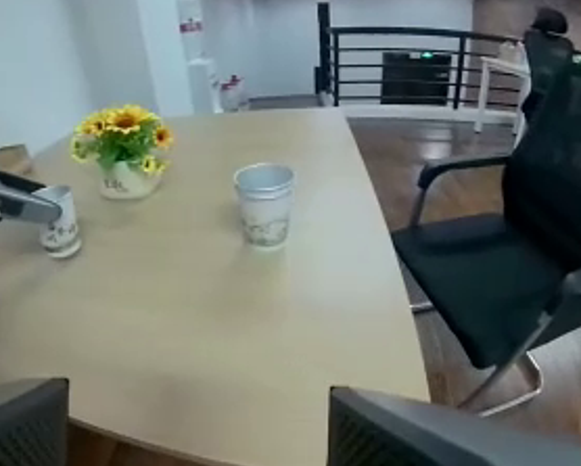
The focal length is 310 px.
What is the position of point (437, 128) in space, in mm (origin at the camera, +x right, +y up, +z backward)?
(1551, 1051, -3232)

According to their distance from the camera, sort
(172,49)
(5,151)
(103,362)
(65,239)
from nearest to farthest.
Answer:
(103,362), (65,239), (5,151), (172,49)

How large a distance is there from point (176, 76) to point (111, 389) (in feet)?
5.388

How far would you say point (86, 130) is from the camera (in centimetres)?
46.3

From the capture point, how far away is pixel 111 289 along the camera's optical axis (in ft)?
1.131

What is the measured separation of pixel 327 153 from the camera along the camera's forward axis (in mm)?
690

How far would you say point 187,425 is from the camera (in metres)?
0.224

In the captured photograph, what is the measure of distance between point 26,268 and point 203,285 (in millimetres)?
291

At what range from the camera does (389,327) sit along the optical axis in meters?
0.321

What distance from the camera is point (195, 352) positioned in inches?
11.19

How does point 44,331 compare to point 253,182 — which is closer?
point 44,331

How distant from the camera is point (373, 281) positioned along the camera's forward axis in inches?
14.77

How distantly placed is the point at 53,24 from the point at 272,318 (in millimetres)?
1328

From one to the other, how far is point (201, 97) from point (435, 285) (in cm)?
183.9

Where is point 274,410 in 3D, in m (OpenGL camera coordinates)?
(-0.007, -0.146, -0.244)

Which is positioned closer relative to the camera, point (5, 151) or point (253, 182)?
point (253, 182)

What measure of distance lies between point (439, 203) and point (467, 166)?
1126mm

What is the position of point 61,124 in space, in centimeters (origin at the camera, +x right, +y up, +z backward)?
(-84.4, 43.1, -95.0)

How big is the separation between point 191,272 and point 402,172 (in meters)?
2.250

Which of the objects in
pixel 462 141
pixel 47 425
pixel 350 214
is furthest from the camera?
pixel 462 141

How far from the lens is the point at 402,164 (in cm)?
247.3

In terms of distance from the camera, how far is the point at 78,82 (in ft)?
3.373

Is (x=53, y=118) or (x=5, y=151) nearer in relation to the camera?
(x=5, y=151)
